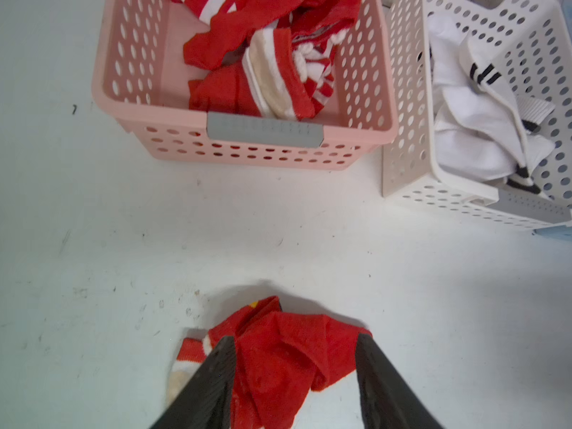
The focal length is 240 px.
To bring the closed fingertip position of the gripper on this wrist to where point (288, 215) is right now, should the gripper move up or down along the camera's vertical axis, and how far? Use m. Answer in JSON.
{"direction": "up", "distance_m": 0.049}

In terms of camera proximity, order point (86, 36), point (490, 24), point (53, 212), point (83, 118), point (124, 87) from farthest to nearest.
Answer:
point (490, 24) → point (86, 36) → point (83, 118) → point (53, 212) → point (124, 87)

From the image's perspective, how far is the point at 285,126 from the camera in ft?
0.55

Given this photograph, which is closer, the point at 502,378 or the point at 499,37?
the point at 502,378

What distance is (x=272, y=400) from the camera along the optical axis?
179 millimetres

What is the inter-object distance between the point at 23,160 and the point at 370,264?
31.8 centimetres

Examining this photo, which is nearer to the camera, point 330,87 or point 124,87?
point 124,87

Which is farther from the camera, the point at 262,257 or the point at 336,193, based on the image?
the point at 336,193

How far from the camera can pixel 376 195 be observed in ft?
0.87

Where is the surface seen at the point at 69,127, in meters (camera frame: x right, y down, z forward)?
(-0.190, -0.072, 0.220)

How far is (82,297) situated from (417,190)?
294 mm

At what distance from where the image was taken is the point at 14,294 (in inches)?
7.31

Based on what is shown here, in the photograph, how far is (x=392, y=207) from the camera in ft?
0.87

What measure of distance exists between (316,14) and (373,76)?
0.08m

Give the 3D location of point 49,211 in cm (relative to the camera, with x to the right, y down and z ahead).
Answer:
(-18.9, -0.3, 20.2)

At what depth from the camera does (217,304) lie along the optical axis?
20.9 cm

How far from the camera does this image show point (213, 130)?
15.7cm

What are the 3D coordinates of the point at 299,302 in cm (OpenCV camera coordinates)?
(1.3, 7.6, 22.2)

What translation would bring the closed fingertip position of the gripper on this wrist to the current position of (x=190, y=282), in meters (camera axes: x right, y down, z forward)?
(-0.085, 0.005, 0.113)

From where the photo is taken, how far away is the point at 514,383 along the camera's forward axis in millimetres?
242

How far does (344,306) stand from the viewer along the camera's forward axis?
0.23m

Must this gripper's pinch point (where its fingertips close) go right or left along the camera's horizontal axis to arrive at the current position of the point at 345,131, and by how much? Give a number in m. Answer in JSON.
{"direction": "right", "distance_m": 0.040}

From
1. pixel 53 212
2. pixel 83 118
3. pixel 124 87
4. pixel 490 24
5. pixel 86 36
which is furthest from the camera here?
pixel 490 24

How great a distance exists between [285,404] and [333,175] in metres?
0.20

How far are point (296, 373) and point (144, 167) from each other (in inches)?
8.16

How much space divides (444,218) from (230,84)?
0.27m

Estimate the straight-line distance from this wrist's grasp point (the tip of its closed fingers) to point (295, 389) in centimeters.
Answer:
11.1
